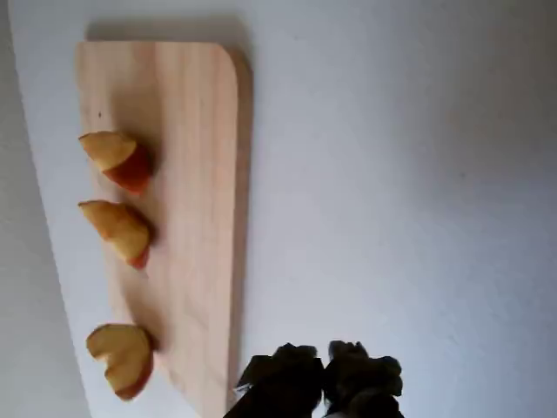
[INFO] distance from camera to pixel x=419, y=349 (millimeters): 88
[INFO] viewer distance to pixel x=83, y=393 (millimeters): 503
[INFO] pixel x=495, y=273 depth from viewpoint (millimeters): 71
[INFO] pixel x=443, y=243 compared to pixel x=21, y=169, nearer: pixel x=443, y=243
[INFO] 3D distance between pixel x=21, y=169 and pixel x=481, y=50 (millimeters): 443
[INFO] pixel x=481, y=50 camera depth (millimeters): 61
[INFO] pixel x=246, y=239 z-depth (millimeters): 124
